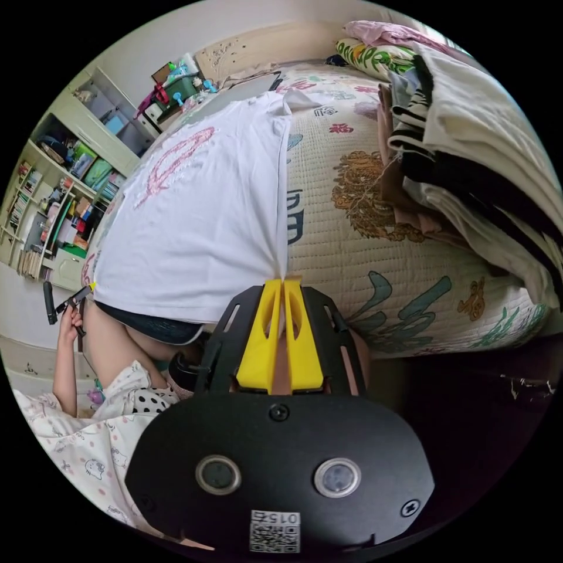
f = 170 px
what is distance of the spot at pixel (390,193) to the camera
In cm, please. The spot at pixel (390,193) is at a depth of 18.6 cm.
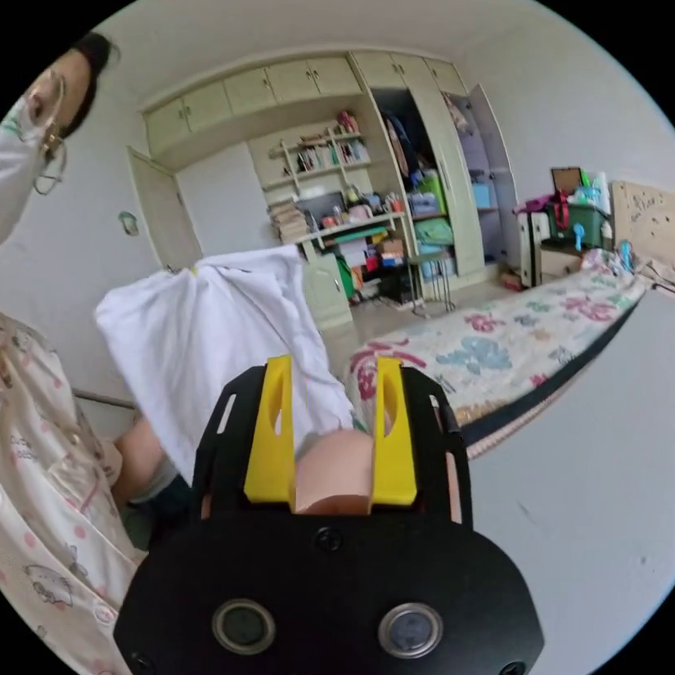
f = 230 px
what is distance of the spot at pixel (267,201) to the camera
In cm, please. The spot at pixel (267,201) is at a depth of 301.6 cm.
